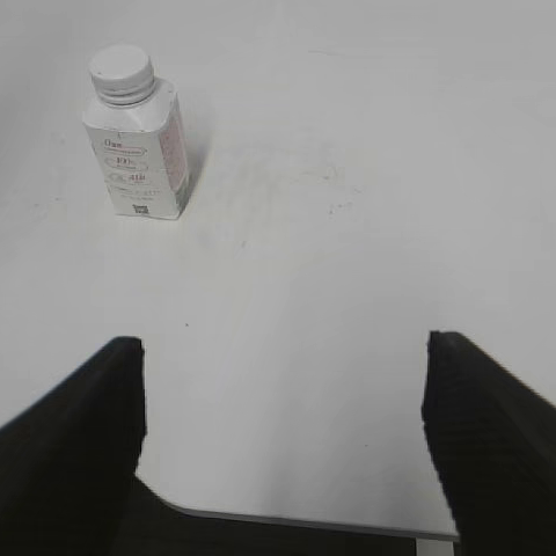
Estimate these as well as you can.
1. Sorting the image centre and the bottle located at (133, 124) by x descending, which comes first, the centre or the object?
the centre
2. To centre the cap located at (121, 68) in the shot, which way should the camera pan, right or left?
left
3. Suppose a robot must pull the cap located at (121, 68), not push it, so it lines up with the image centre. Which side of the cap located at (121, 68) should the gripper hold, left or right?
right
